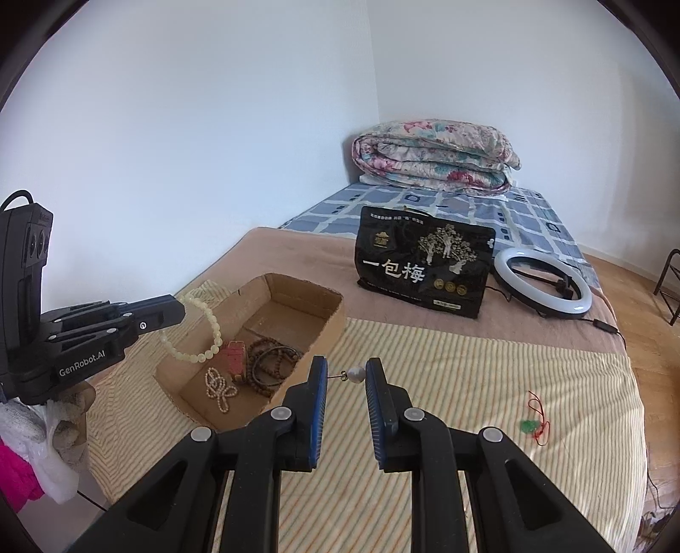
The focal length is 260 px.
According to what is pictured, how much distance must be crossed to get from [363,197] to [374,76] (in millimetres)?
928

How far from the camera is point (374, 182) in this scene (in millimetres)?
1124

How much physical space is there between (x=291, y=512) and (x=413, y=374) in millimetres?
230

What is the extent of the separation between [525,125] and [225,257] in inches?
63.26

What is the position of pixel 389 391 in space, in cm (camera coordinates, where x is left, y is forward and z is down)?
(-1.6, 8.4, 3.3)

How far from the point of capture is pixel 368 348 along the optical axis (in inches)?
14.60

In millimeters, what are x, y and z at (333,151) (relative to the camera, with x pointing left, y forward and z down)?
(37, 1009, -624)

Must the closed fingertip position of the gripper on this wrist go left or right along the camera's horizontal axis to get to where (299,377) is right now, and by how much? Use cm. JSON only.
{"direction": "left", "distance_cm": 5.0}

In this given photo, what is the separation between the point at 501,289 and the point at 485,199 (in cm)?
69.3

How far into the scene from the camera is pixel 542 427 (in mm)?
222

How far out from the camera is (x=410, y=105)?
3.931ft

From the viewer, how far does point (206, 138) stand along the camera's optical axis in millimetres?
496

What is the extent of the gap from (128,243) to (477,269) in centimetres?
65.8

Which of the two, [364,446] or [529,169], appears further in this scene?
[529,169]

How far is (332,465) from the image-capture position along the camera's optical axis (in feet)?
0.790

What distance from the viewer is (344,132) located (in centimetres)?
105.0

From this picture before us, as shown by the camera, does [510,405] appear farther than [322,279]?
No

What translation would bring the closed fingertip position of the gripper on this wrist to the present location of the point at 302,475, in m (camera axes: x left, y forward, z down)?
(0.043, 0.104, 0.158)

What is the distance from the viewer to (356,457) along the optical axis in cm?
24.7

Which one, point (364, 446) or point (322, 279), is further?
point (322, 279)

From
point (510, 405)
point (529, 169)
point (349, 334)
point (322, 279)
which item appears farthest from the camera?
point (529, 169)

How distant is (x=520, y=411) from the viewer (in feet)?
0.824

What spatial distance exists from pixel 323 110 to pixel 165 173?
712 mm

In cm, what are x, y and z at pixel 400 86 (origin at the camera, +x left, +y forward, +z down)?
(-34.1, 114.6, -122.5)

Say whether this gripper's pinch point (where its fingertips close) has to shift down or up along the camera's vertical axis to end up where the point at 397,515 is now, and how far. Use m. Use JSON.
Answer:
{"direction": "down", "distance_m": 0.182}

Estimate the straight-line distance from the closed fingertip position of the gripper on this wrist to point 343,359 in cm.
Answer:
23.8

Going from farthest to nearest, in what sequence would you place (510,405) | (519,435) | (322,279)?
1. (322,279)
2. (510,405)
3. (519,435)
